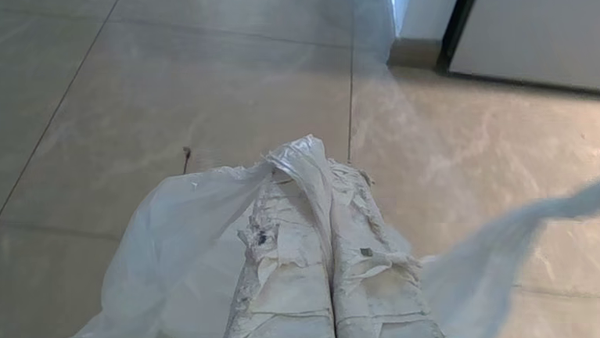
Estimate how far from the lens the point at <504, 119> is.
44.7 inches
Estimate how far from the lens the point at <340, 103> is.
44.3 inches
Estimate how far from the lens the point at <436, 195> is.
38.3 inches
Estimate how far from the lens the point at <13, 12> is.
48.9 inches
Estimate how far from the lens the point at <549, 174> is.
40.9 inches
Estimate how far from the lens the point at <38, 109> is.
40.6 inches
